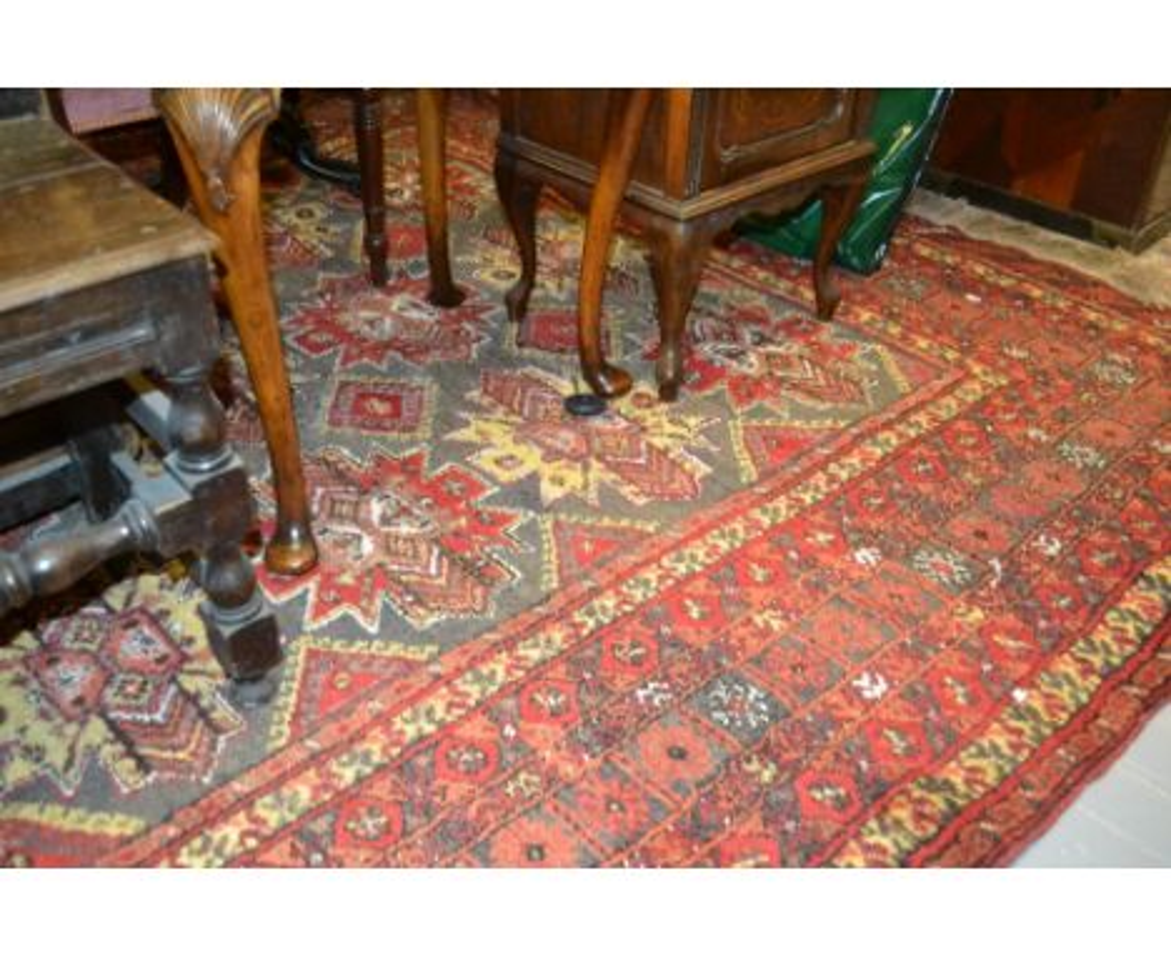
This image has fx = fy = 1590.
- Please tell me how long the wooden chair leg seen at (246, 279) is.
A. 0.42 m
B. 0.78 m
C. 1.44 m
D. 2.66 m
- A.
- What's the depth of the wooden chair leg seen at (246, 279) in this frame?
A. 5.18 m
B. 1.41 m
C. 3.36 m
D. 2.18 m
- B.
